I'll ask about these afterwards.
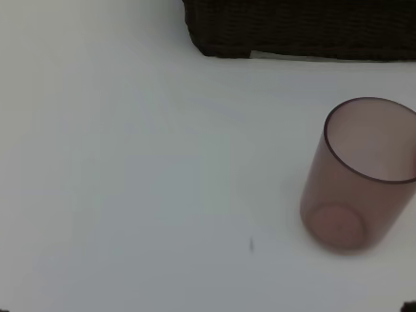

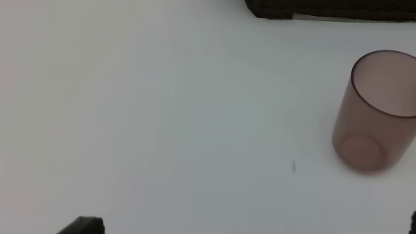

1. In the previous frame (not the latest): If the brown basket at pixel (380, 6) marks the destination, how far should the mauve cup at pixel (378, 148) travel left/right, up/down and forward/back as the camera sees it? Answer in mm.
right by 27 millimetres / up by 123 millimetres / forward by 79 millimetres
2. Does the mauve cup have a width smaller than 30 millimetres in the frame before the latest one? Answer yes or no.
no
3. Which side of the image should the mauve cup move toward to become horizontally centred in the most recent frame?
left
